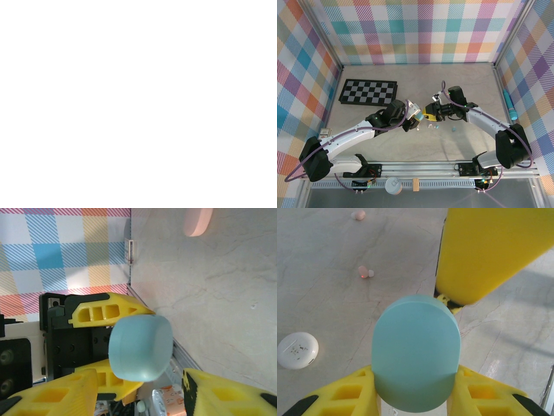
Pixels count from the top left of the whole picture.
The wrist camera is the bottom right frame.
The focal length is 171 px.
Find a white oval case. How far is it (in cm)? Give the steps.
Position in the image: (297, 350)
Edge pixels: (298, 331), (298, 369)
Size in the image = 369 - 331 = 38 px
Actual size ≈ 4.9 cm
Distance = focal length × actual size / size in the image = 171 × 4.9 / 38 = 22.1 cm
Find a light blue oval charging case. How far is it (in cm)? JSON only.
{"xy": [415, 355], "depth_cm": 7.4}
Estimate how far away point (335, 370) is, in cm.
23.2
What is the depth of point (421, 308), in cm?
7.0
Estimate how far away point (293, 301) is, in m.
0.267
